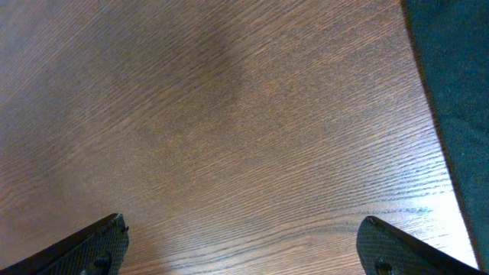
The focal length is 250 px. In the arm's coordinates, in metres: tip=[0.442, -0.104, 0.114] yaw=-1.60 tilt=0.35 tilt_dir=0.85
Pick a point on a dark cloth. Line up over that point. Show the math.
Dark cloth: at (458, 99)
Going straight down, the gripper lands at: (282, 149)
Error right in the image ≈ 0.117 m
Error up in the image ≈ 0.045 m
Image right, in the arm's axes = (cos(yaw), sin(yaw)) = (cos(-1.60), sin(-1.60)) = (-0.029, -1.000)
Image up, in the arm's axes = (-sin(yaw), cos(yaw)) = (1.000, -0.029)
Move = error right × image right + error up × image up = 0.117 × (-0.029, -1.000) + 0.045 × (1.000, -0.029) = (0.042, -0.118) m
Target = tip + move = (0.442, -0.104) + (0.042, -0.118) = (0.484, -0.222) m
Length of the move = √(0.042² + (-0.118)²) = 0.125 m
Lined up before the move (within 0.02 m)? 0.125 ≥ 0.02, so no
